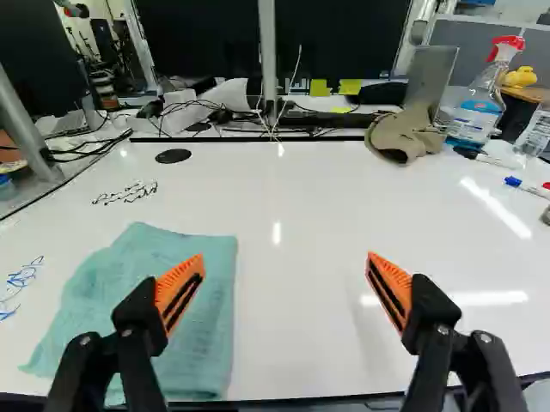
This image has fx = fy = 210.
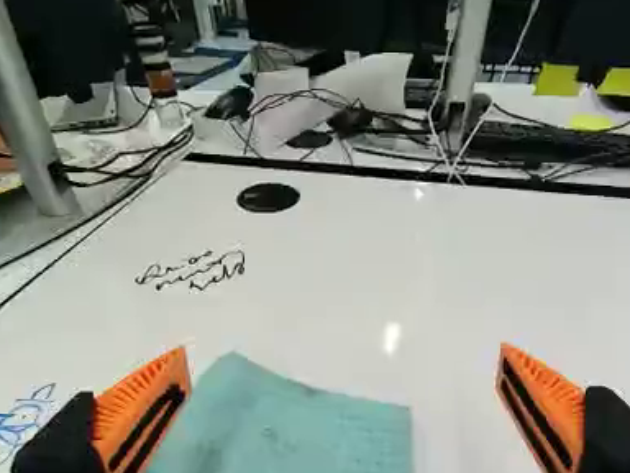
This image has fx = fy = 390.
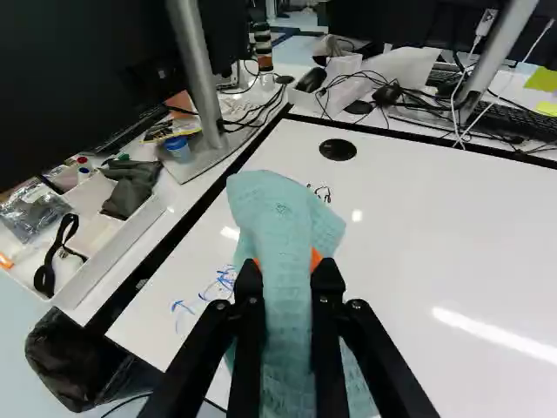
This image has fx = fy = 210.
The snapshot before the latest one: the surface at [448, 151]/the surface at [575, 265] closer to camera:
The surface at [575, 265].
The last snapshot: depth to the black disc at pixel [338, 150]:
0.499 metres.
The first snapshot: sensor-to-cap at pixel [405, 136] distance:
0.603 metres.
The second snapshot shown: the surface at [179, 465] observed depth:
0.229 metres.
